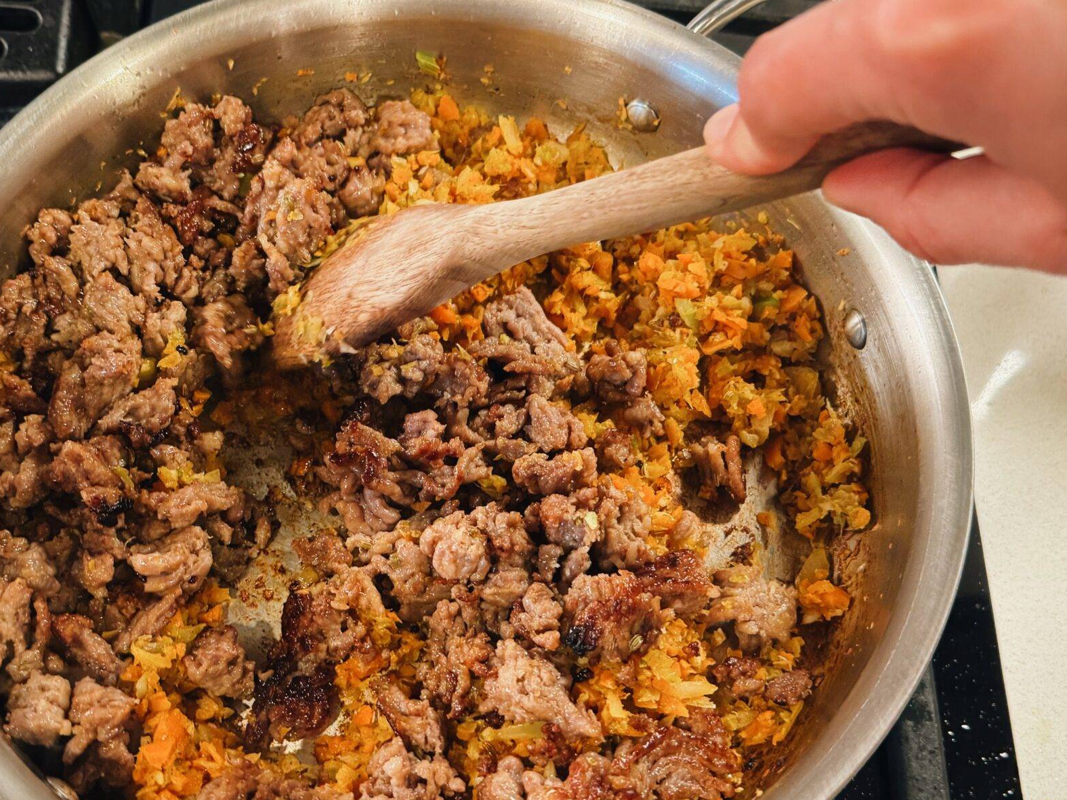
1. How wide must the gripper open to fit around the wooden spoon handle located at [677, 194] in cm?
1.4
2. What's the distance to the wooden spoon handle located at [677, 194] from the camera position in cm?
28.6
3. I want to know how far the wooden spoon located at [533, 230] is from the camera. [cm]
31.9
